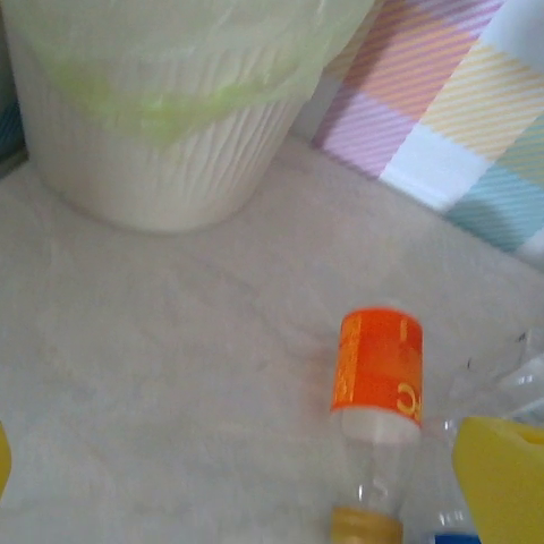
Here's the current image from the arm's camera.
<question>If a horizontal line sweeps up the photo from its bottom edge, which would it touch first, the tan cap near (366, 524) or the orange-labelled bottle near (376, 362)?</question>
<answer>The tan cap.</answer>
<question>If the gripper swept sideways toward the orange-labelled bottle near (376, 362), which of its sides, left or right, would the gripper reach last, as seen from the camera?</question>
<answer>Right.</answer>
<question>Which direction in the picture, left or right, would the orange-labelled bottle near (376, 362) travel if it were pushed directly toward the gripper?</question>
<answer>Left.</answer>
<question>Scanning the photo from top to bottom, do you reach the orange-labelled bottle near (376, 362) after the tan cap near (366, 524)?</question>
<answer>No.</answer>
